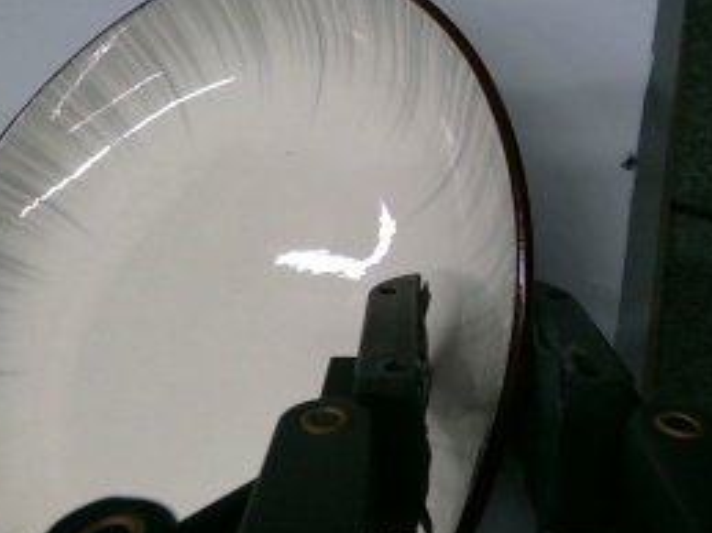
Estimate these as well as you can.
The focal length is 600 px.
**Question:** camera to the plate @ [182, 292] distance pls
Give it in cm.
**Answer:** 16.4

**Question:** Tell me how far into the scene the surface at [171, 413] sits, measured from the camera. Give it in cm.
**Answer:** 15.3

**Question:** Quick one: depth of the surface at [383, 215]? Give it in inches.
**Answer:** 4.7

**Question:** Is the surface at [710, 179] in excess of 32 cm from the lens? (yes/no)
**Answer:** yes

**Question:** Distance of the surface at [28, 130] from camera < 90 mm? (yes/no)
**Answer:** no

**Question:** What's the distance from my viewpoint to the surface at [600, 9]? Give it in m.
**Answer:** 0.128

